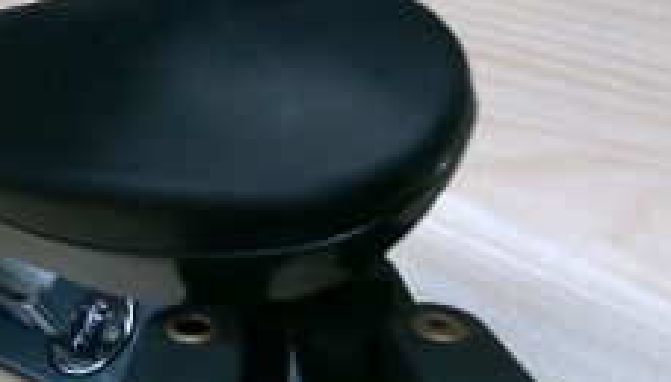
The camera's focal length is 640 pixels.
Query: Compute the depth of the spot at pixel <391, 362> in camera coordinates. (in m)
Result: Approximately 0.074 meters.
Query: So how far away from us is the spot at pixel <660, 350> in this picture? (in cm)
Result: Approximately 17.3 centimeters.
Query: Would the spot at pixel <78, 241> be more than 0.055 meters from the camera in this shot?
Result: Yes.
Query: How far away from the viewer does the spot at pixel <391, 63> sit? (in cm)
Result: Approximately 7.5 centimeters.
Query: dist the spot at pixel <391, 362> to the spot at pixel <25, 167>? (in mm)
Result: Approximately 49 millimeters.
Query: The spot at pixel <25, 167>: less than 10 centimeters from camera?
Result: Yes.
